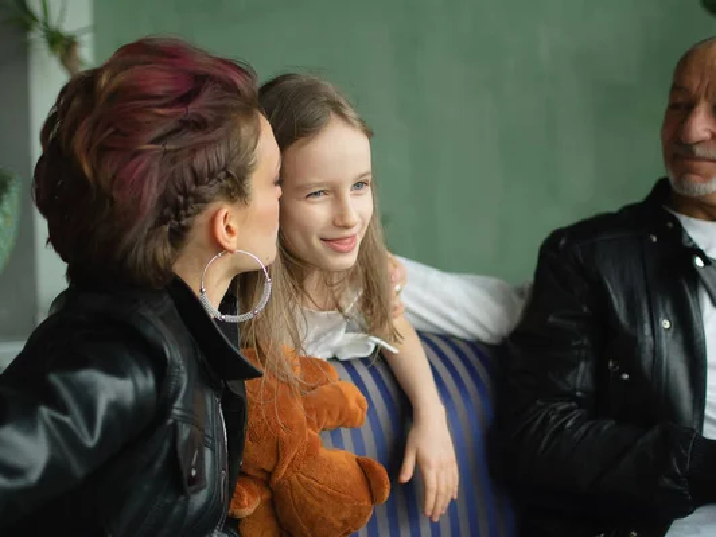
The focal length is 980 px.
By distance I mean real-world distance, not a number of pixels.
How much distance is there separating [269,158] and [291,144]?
23 cm

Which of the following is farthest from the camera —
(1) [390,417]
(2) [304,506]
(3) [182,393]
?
(1) [390,417]

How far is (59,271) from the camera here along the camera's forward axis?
506cm

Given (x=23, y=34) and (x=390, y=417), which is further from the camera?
(x=23, y=34)

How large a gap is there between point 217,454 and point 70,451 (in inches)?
9.7

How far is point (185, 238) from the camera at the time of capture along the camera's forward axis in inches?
46.3

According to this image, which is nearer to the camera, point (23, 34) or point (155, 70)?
point (155, 70)

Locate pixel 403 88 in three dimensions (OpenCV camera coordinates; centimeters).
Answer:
(22, -89, 483)

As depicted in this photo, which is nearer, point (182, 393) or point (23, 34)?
point (182, 393)

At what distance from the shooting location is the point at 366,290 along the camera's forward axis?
166 centimetres

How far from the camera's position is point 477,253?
496 cm

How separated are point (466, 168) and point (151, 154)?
391 centimetres

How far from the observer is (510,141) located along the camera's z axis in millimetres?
4859

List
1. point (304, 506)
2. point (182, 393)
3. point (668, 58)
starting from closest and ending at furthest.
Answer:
point (182, 393), point (304, 506), point (668, 58)

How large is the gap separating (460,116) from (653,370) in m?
3.21

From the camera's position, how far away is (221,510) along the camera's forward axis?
1.22m

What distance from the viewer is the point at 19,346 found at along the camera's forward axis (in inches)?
191

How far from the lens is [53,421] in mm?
940

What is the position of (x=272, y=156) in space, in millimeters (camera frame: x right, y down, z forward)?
(-110, -143, 1255)

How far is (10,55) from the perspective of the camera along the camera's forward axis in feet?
16.1

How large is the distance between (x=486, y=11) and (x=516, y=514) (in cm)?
335

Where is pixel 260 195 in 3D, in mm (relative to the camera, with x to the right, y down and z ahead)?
(-123, -92, 1233)

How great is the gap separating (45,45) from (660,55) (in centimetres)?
301
